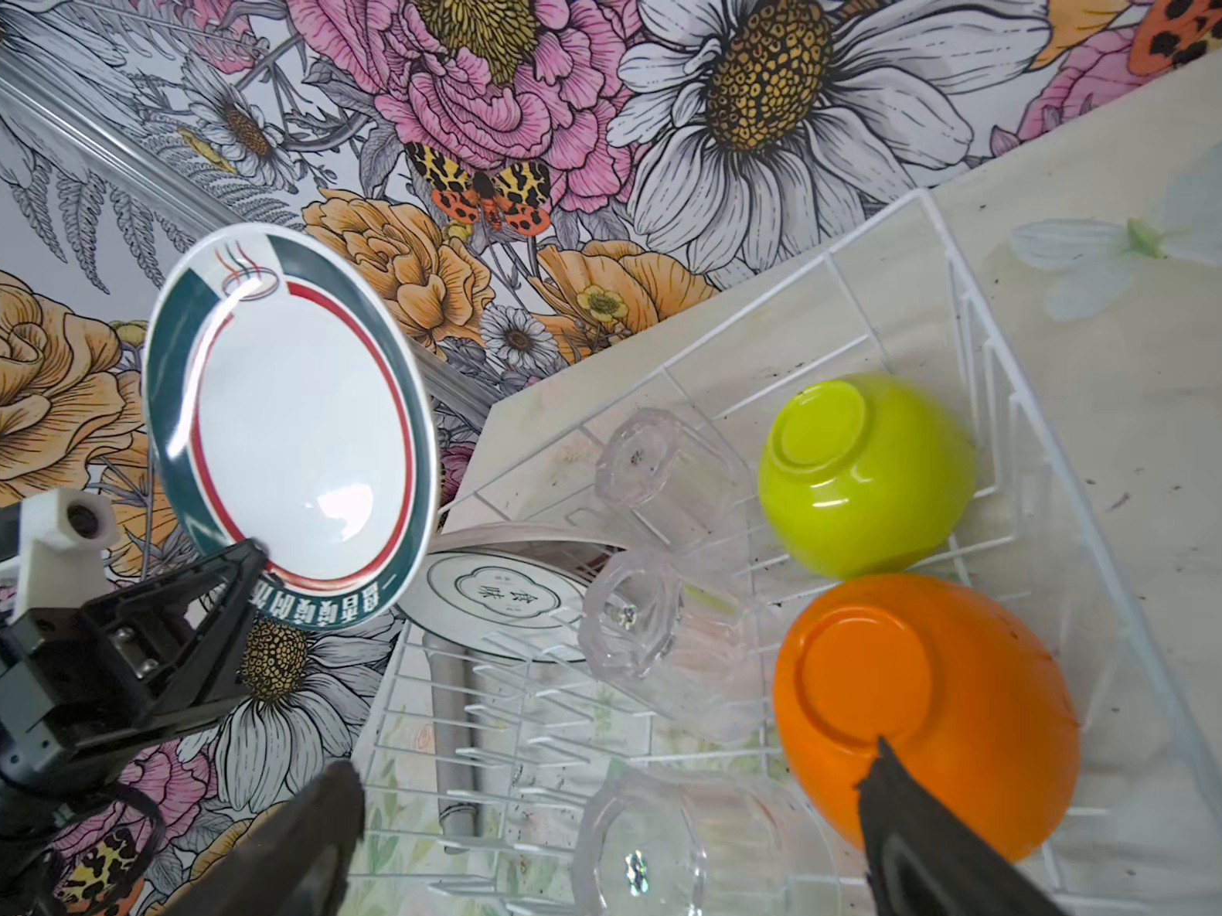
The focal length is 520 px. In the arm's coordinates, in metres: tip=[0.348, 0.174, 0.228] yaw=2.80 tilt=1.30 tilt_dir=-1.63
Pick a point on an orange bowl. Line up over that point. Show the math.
Orange bowl: at (909, 662)
Going straight down, the gripper lands at: (974, 885)
Gap right in the image ~ 0.024 m (measured parallel to the ground, though from here the point appears left of the landing spot)
Gap up in the image ~ 0.056 m
Image right, in the arm's axes = (cos(yaw), sin(yaw)) = (cos(2.80), sin(2.80)) = (-0.942, 0.335)
Image up, in the arm's axes = (-sin(yaw), cos(yaw)) = (-0.335, -0.942)
Move = gap right * image right + gap up * image up = 0.024 * (-0.942, 0.335) + 0.056 * (-0.335, -0.942) = (-0.041, -0.045) m
Goal = tip + move = (0.348, 0.174) + (-0.041, -0.045) = (0.307, 0.129) m
Length of the move = sqrt((-0.041)**2 + (-0.045)**2) = 0.061 m
Already lined up (within 0.02 m)? 0.061 >= 0.02, so no
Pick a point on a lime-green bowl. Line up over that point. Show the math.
Lime-green bowl: at (867, 455)
Going straight down, the gripper lands at: (974, 885)
Gap right in the image ~ 0.038 m (measured parallel to the ground, though from here the point appears left of the landing spot)
Gap up in the image ~ 0.148 m
Image right, in the arm's axes = (cos(yaw), sin(yaw)) = (cos(2.80), sin(2.80)) = (-0.942, 0.335)
Image up, in the arm's axes = (-sin(yaw), cos(yaw)) = (-0.335, -0.942)
Move = gap right * image right + gap up * image up = 0.038 * (-0.942, 0.335) + 0.148 * (-0.335, -0.942) = (-0.085, -0.127) m
Goal = tip + move = (0.348, 0.174) + (-0.085, -0.127) = (0.263, 0.047) m
Length of the move = sqrt((-0.085)**2 + (-0.127)**2) = 0.153 m
Already lined up (within 0.02 m)? 0.153 >= 0.02, so no
